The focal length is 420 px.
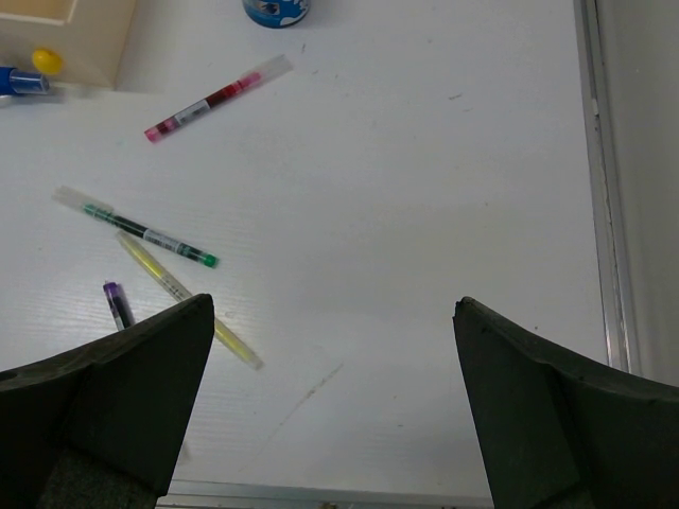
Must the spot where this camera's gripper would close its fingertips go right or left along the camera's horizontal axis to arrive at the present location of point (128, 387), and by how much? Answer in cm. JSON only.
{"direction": "left", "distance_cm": 4.4}

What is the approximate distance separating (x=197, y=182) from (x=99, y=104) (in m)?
0.117

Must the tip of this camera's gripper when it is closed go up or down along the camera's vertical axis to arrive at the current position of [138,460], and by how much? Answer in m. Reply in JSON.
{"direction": "down", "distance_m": 0.031}

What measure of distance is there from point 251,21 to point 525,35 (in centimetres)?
26.7

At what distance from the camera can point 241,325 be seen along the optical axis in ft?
1.052

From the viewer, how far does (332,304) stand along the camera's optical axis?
329 millimetres

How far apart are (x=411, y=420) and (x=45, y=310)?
0.291 m

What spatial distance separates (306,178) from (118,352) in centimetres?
27.6

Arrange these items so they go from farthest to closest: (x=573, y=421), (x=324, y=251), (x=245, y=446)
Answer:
(x=324, y=251), (x=245, y=446), (x=573, y=421)

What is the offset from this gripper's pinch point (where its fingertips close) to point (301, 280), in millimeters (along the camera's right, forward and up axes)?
(-32, 183, -4)

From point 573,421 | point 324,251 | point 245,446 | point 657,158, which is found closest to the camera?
point 573,421

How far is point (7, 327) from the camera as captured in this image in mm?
310

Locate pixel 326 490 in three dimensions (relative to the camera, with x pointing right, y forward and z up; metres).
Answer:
(-0.016, 0.296, -0.171)

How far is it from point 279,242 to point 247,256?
1.09 inches

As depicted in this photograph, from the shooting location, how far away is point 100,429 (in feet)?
0.272

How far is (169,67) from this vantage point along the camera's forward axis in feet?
1.227

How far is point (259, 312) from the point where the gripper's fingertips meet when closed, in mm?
188

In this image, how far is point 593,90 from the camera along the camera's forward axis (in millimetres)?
402

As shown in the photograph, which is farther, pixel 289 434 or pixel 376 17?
pixel 376 17

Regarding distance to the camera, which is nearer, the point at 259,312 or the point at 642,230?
the point at 259,312

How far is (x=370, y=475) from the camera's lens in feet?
0.984

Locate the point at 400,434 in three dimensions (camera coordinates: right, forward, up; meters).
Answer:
(0.038, 0.308, -0.136)

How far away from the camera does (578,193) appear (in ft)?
1.205

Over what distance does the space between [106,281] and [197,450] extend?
146 millimetres

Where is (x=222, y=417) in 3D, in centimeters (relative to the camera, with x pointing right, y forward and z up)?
(-9.3, 30.4, -12.2)

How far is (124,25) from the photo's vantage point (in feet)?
1.206

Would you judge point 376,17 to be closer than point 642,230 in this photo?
No
